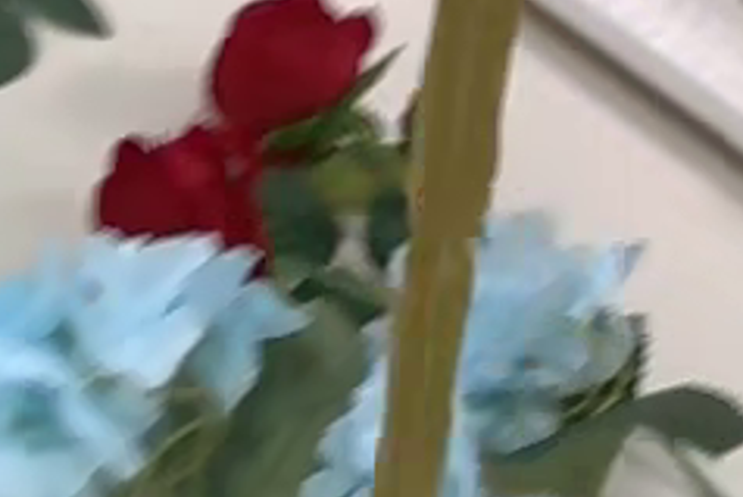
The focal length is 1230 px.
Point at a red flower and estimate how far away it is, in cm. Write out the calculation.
Position in the image: (288, 57)
Edge pixels: (225, 36), (347, 91)
Apparent size = √((347 - 225)² + (91 - 36)²) = 134 px
True size ≈ 5.9 cm
Distance = focal length · true size / apparent size = 1230 · 5.9 / 134 = 54.2 cm
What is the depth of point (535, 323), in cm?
39.9
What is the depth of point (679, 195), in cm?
74.9
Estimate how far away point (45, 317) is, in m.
0.353
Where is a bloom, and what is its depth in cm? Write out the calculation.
Position in the image: (195, 182)
Edge pixels: (108, 173), (256, 193)
Apparent size = √((256 - 108)² + (193 - 173)²) = 149 px
True size ≈ 5.8 cm
Distance = focal length · true size / apparent size = 1230 · 5.8 / 149 = 47.9 cm
